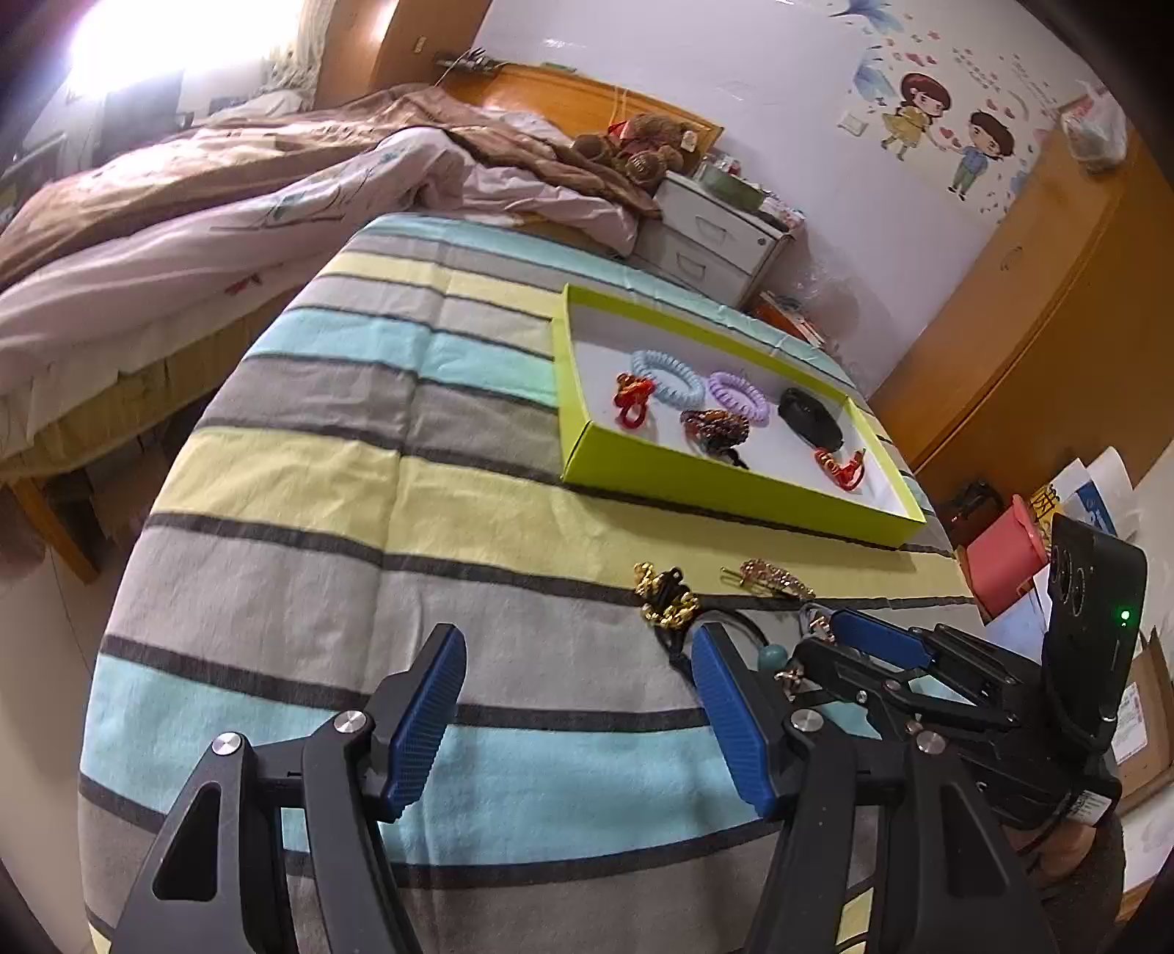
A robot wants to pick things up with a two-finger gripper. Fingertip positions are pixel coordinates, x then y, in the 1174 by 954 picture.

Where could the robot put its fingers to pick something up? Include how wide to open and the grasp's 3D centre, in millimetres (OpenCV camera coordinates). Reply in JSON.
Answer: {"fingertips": [[600, 609], [707, 577]], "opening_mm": 58, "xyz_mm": [31, 32, 177]}

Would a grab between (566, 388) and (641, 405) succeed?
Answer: No

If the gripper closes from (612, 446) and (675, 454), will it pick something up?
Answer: No

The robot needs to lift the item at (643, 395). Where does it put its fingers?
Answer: [[588, 403], [662, 418]]

